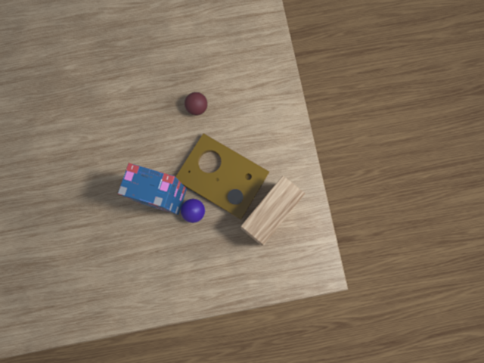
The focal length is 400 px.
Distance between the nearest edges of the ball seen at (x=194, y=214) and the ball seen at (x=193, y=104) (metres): 0.154 meters
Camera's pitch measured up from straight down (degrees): 10 degrees
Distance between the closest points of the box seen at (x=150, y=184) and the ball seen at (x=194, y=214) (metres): 0.004 meters
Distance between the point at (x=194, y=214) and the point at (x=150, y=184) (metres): 0.115 meters
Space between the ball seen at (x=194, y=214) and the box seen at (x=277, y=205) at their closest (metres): 0.069 meters
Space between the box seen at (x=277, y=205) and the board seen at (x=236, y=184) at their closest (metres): 0.010 meters
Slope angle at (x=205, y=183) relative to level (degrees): 0 degrees
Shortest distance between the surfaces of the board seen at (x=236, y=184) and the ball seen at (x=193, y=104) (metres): 0.035 meters
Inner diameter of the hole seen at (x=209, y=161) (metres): 0.042 meters
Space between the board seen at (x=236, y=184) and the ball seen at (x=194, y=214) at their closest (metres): 0.010 meters
